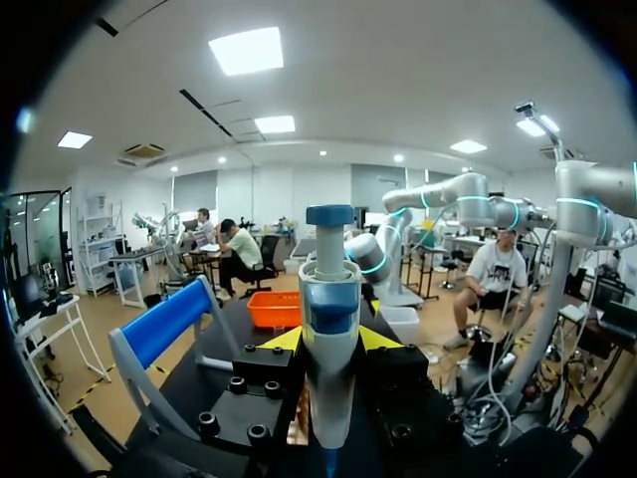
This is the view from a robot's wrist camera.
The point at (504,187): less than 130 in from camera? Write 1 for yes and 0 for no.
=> 0
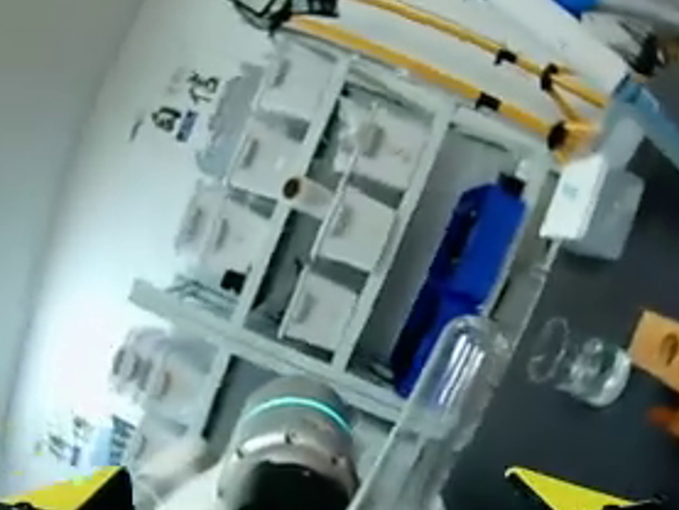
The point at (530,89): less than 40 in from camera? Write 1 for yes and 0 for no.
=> 0
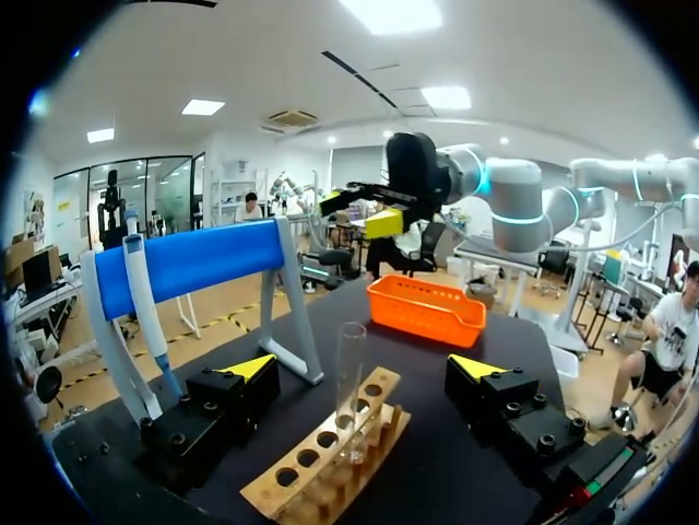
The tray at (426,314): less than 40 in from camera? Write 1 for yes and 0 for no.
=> 1
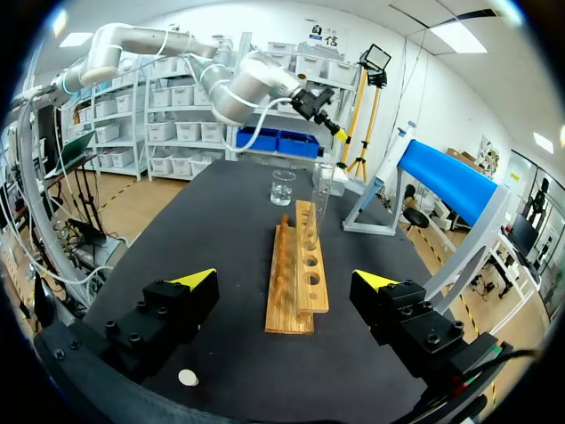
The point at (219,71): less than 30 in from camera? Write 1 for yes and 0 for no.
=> 1
